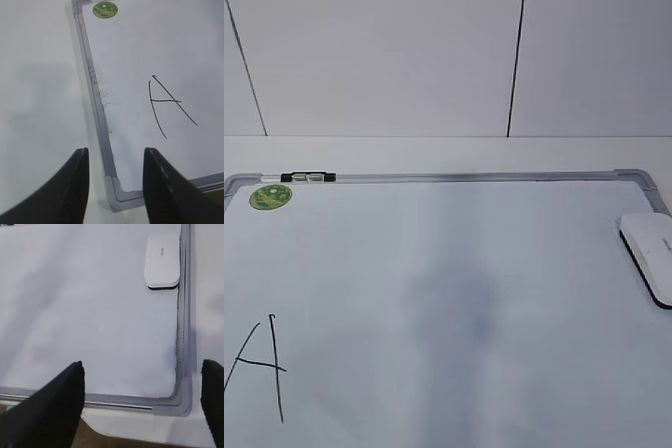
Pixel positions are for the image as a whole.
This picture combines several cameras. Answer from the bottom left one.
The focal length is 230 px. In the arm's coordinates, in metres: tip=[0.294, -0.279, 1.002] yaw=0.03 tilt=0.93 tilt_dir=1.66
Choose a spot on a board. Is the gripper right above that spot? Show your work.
Board: pixel (124, 373)
Spot straight below the gripper: (150, 421)
Error right in the image ≈ -0.037 m
Error up in the image ≈ 0.066 m
Image right, in the arm's axes = (cos(yaw), sin(yaw)) = (cos(0.03), sin(0.03)) = (1.000, 0.030)
Image up, in the arm's axes = (-sin(yaw), cos(yaw)) = (-0.030, 1.000)
Move = error right · image right + error up · image up = -0.037 · (1.000, 0.030) + 0.066 · (-0.030, 1.000) = (-0.039, 0.065) m
New position = tip + move = (0.294, -0.279) + (-0.039, 0.065) = (0.255, -0.214) m
Length of the move = √((-0.039)² + 0.065²) = 0.076 m
Lined up (within 0.02 m)? 0.076 ≥ 0.02, so no
